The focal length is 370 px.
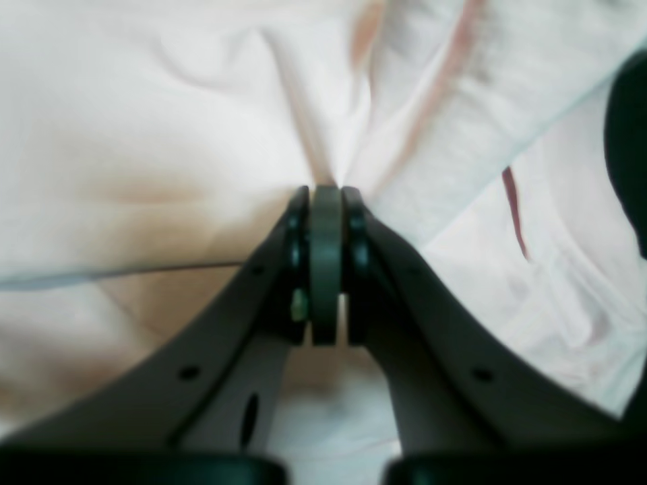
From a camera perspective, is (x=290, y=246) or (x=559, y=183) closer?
(x=290, y=246)

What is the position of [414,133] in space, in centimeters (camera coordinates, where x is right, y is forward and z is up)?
(3.2, 12.9, 3.8)

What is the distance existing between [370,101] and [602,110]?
0.102 meters

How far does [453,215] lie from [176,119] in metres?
0.103

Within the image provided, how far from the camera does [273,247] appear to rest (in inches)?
3.58

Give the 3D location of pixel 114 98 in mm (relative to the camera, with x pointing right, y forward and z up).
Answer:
(-68, 121, 47)

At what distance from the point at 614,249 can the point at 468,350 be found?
133 mm

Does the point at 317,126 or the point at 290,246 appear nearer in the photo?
the point at 290,246

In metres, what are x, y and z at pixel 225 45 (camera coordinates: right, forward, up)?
(-0.032, 0.123, 0.065)

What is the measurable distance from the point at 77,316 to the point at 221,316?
90 millimetres

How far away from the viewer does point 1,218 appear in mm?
123

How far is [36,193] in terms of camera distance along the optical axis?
12.4 centimetres

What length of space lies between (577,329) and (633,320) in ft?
0.089

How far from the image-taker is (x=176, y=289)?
13.4 centimetres

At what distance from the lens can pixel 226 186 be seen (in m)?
0.129

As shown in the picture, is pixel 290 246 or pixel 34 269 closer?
pixel 290 246

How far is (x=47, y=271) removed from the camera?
127mm

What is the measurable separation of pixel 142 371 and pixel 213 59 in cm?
10.4

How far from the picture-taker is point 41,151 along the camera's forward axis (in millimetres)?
122

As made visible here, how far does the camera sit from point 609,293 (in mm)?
148

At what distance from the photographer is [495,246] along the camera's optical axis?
14.1 centimetres
